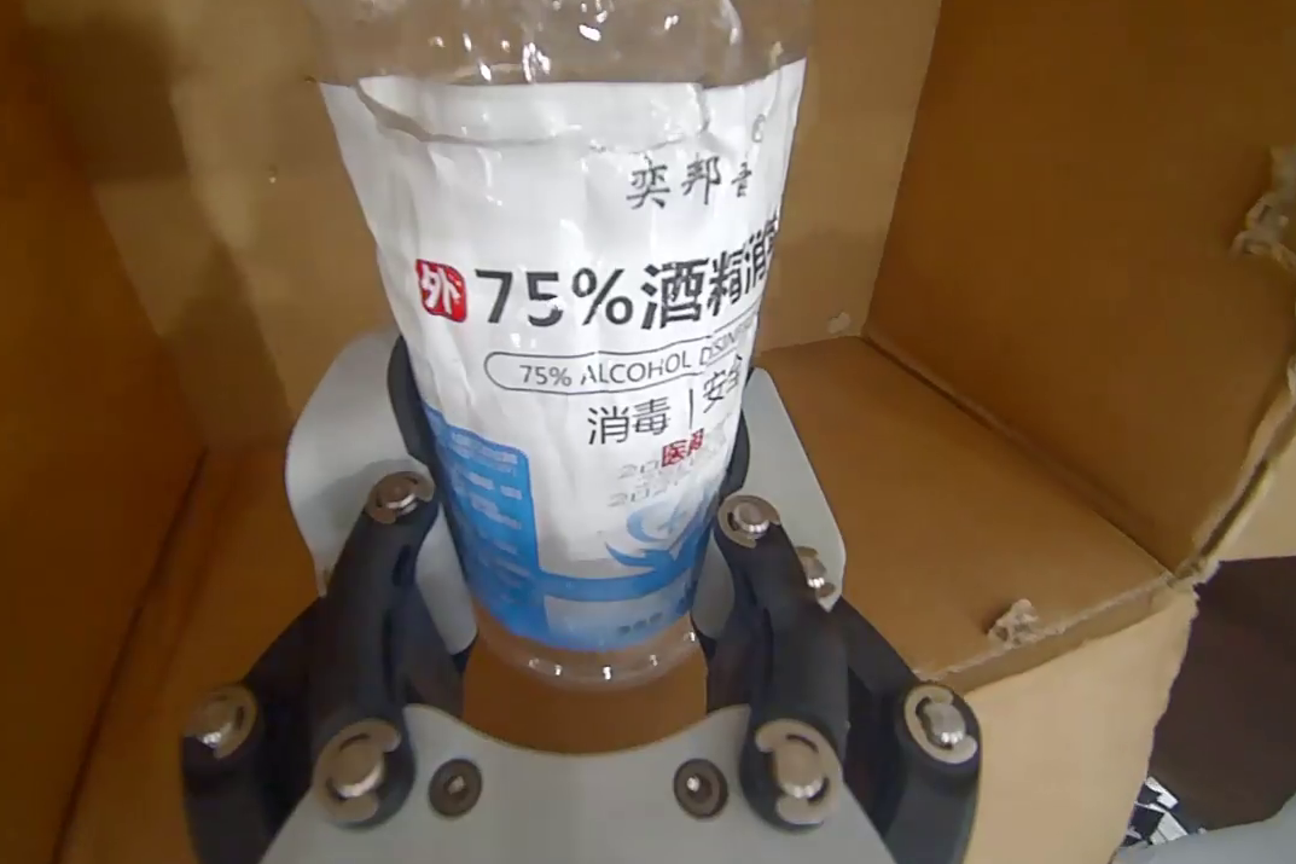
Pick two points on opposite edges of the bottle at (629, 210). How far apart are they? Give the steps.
Physical span ≈ 5.2 cm
Endpoints: (364, 210), (779, 210)
Apparent span = 779 − 364 = 415 px
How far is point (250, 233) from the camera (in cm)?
18.8
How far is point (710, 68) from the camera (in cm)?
5.9
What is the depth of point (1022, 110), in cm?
18.2
